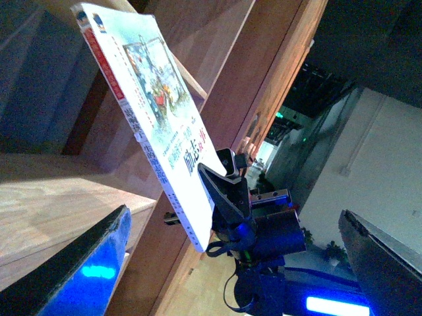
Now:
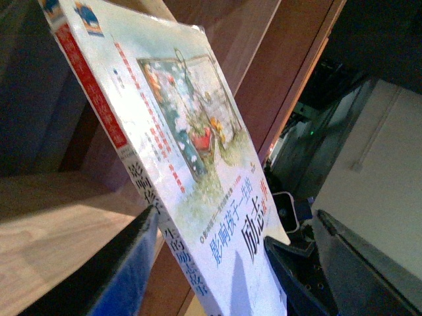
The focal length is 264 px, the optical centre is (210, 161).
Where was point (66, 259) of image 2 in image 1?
[70, 208]
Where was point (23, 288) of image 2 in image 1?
[40, 219]
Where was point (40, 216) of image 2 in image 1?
[49, 181]
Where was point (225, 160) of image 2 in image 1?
[173, 113]
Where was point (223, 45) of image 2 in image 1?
[201, 50]
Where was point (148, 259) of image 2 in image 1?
on the gripper
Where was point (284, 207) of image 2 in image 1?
[227, 159]
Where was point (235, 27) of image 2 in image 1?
[211, 35]
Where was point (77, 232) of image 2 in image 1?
[78, 194]
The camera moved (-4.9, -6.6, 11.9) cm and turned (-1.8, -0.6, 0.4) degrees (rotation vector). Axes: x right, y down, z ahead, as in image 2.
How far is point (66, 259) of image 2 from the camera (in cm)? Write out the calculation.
In image 1: (70, 208)
Lens distortion: small
Corrected for the turn = (70, 208) rotated by (1.8, 0.6, -0.4) degrees = (75, 200)
Parallax in y = 200 - 259 = -59 px
Pixels from centre = 200 - 161 = 39 px
Depth = (focal length × move down - pixels from centre × move ahead) / parallax = (264 × (-6.6) - 39 × 11.9) / (-59) = (-1742.4 - 464.1) / (-59) = -2206.5 / (-59) = 37.4 cm
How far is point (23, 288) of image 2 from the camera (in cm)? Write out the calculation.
In image 1: (40, 219)
Lens distortion: small
Corrected for the turn = (40, 219) rotated by (1.8, 0.6, -0.4) degrees = (45, 211)
Parallax in y = 211 - 288 = -77 px
Pixels from centre = 211 - 161 = 50 px
Depth = (focal length × move down - pixels from centre × move ahead) / parallax = (264 × (-6.6) - 50 × 11.9) / (-77) = (-1742.4 - 595) / (-77) = -2337.4 / (-77) = 30.4 cm
